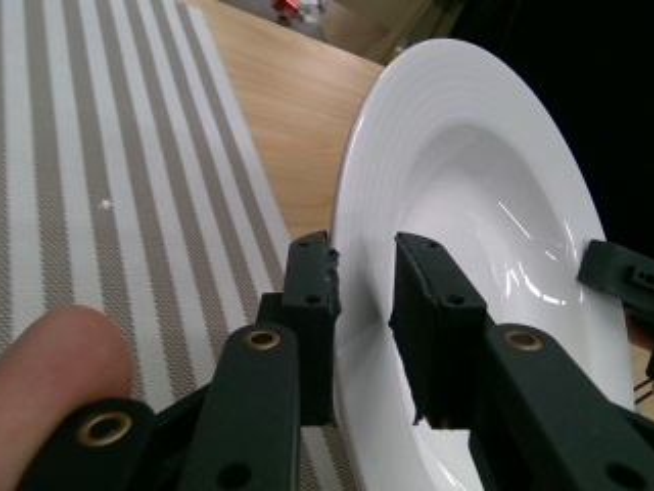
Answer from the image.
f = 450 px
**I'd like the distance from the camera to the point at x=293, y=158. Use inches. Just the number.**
13.6

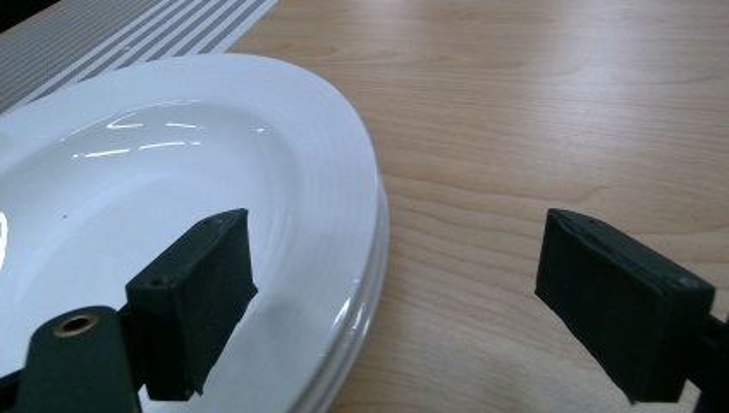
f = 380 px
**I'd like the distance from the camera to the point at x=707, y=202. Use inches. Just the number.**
6.2

